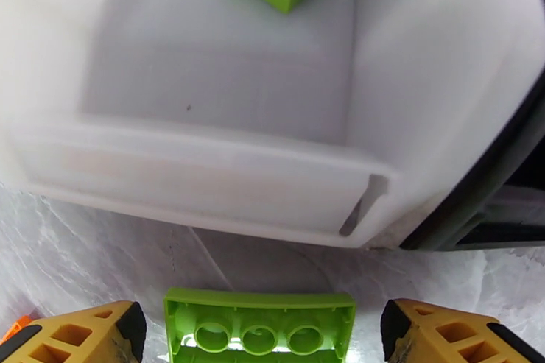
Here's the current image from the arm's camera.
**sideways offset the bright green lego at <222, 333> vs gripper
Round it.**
left by 0.02 meters

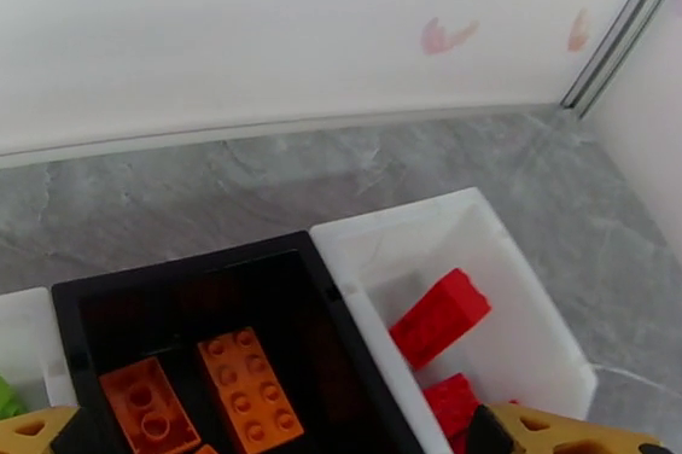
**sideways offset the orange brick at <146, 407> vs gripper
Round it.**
left by 0.07 meters

